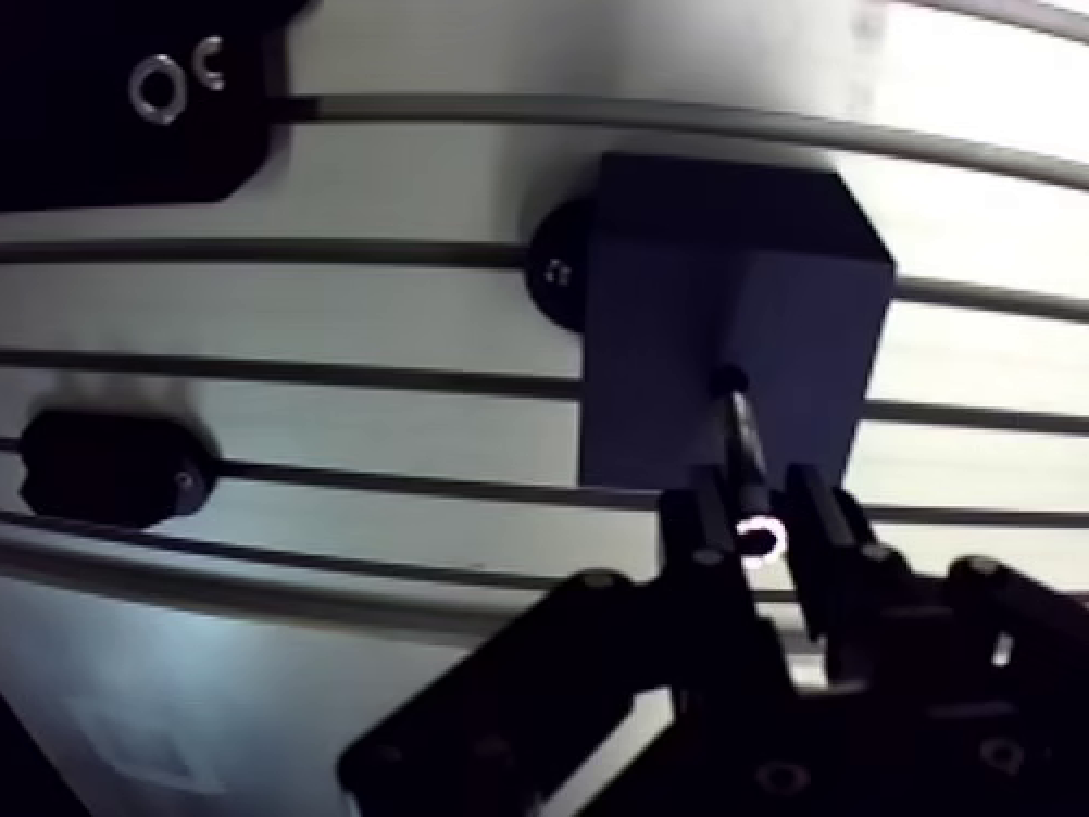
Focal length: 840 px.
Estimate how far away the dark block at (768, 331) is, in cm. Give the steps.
Actual size ~ 7.3 cm
Opposite edges: (585, 318), (878, 340)
Size in pixels = sqrt((878 - 585)**2 + (340 - 318)**2) = 294 px
Distance = focal length * actual size / size in pixels = 840 * 7.3 / 294 = 20.9 cm
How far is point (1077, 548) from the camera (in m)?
0.34
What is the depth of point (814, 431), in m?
0.22
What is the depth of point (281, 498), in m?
0.33
